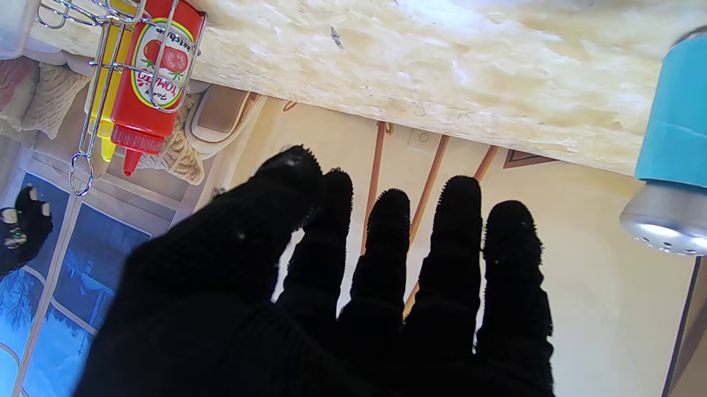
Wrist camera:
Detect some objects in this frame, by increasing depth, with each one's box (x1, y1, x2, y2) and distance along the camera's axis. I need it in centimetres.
- red ketchup bottle: [111, 0, 202, 176]; 26.0 cm
- beige knit pillow: [138, 94, 205, 185]; 57.7 cm
- beige knit pillow: [22, 63, 89, 140]; 78.3 cm

